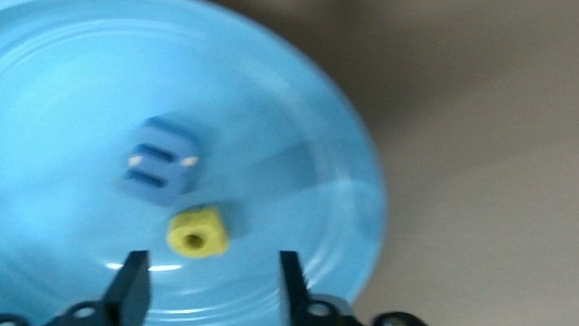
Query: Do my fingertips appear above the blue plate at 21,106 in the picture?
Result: No.
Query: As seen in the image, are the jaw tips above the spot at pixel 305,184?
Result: No.
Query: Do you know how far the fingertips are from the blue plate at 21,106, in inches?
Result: Approximately 4.0 inches.
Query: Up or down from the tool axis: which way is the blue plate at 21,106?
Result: Up.
